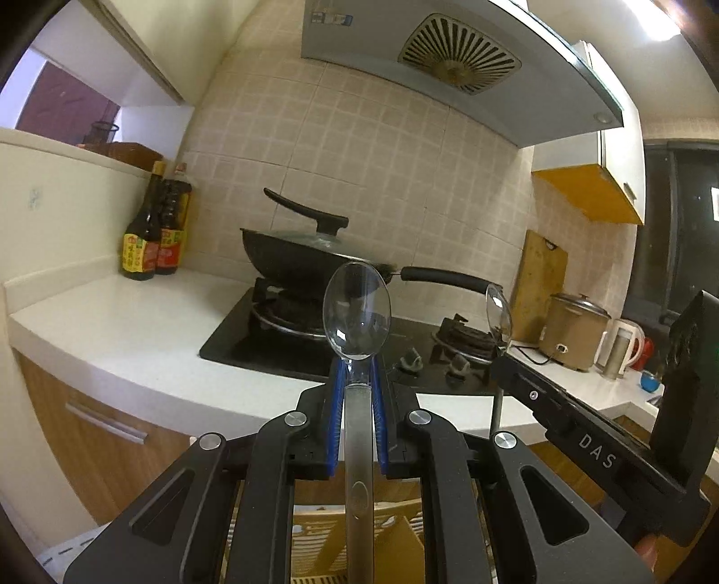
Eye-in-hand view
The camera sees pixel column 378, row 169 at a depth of 31.3 in.
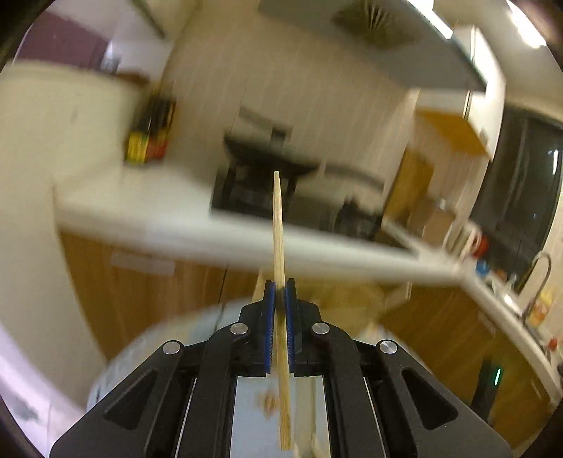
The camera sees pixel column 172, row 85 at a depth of 25.6 in.
